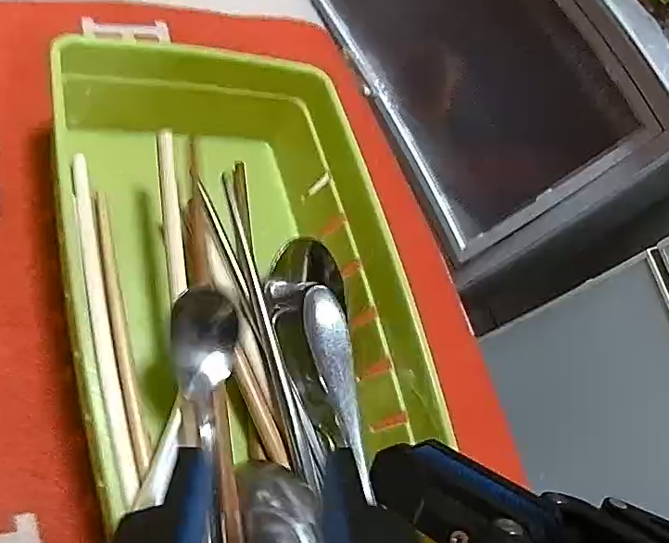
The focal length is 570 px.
Question: the depth at the spot at pixel column 629, row 498? In centimeters, please. No need to be exact.
Answer: 54 cm.

Question: is the spot at pixel column 162, row 126 behind the spot at pixel column 334, row 338 depth-wise
Yes or no?
Answer: Yes.

Question: Looking at this photo, what's the depth of the spot at pixel column 596, row 31? In centimeters, please. No need to be exact.
Answer: 50 cm.

Question: What's the camera's distance to the spot at pixel column 431, row 267? In centimeters, please. No need to be exact.
Answer: 29 cm.

Question: With the spot at pixel column 58, row 124 as zero, what's the depth of the spot at pixel column 268, row 205? In centimeters, please. No need to be exact.
Answer: 9 cm.

Question: Could you work out the distance between the spot at pixel column 596, row 31 and the spot at pixel column 431, row 267? In centimeters, please. No need to be exact.
Answer: 39 cm.

